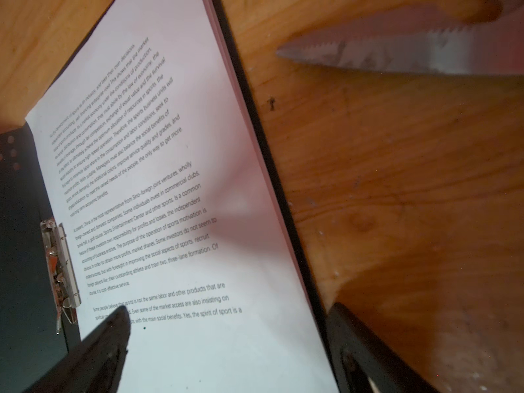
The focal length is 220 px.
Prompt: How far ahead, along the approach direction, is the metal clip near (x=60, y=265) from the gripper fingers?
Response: 0.101 meters

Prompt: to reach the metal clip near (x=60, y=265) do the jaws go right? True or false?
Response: false

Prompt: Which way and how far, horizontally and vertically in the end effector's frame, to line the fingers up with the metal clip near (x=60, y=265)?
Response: left 0.164 meters, down 0.071 meters

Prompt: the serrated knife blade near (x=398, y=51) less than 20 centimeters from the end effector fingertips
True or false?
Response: true

